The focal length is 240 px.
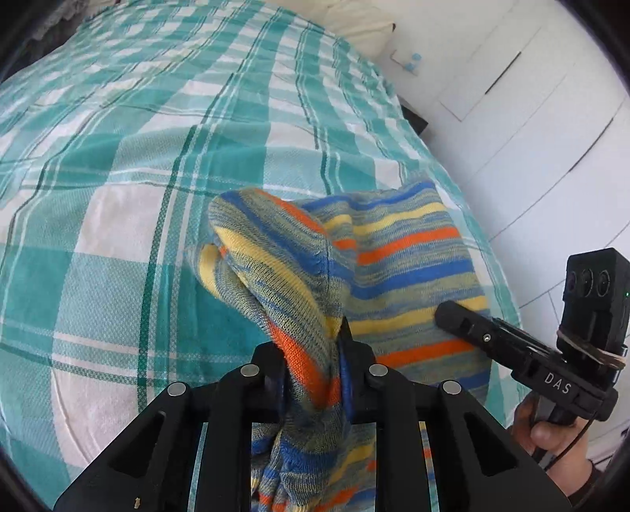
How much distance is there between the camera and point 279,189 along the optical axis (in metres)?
0.250

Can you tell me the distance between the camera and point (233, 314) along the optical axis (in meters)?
0.171

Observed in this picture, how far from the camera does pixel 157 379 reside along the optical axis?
12.2 centimetres

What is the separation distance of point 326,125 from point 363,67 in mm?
965

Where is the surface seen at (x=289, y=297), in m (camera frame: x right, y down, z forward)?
(-0.009, 0.015, 0.095)

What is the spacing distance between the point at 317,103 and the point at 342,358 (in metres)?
0.594

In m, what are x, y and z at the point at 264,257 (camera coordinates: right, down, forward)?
(-0.020, -0.001, 0.103)

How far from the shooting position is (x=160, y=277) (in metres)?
0.158

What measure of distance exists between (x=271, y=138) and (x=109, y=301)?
0.260 m

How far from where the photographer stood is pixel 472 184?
3.764 ft

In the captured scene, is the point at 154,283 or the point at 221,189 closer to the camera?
the point at 154,283

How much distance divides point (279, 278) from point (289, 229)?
3.2 centimetres

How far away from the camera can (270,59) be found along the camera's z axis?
594mm

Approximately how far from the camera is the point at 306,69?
2.102 feet

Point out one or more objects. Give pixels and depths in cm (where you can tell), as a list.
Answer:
- teal-and-white checked bedspread (118, 236): 15.3 cm
- striped knit garment (409, 267)

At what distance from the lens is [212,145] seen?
0.236 m

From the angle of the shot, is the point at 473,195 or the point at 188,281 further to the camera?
the point at 473,195

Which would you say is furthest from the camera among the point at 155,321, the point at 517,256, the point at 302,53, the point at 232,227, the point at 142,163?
the point at 517,256
